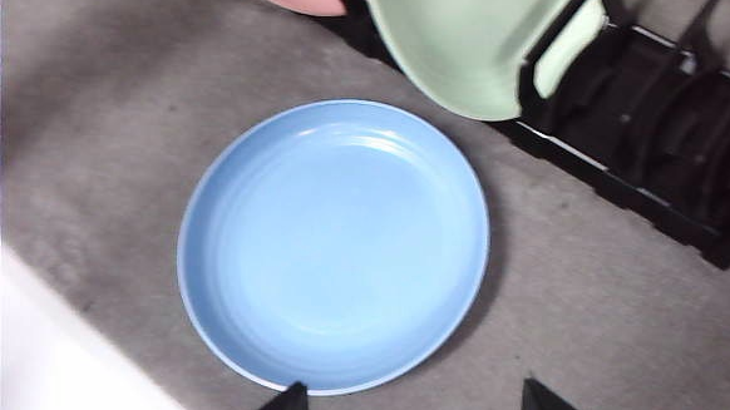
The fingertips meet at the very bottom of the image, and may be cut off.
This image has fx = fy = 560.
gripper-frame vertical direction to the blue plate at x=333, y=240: Down
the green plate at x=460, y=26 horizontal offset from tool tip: Right 31 mm
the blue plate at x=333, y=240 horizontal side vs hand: Left
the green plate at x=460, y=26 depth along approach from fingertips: 282 mm
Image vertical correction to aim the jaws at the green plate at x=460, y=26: Up
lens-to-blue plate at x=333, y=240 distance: 381 mm
